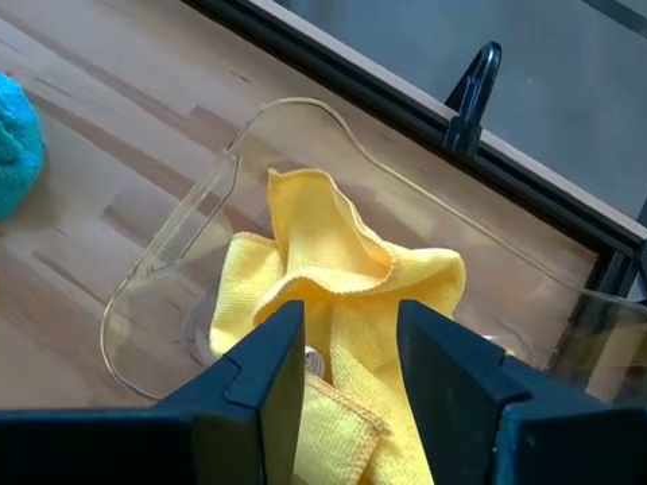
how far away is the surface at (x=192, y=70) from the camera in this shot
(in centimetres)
Roughly 34.8 cm from the viewpoint.

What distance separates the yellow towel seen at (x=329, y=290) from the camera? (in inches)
Somewhere near 8.4 in.

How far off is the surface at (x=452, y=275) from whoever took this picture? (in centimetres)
23.9 cm, roughly.

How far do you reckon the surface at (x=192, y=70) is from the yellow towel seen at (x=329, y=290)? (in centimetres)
~23.7 cm

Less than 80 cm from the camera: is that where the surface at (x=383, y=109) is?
Yes.

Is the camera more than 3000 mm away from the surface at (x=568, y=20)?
No.

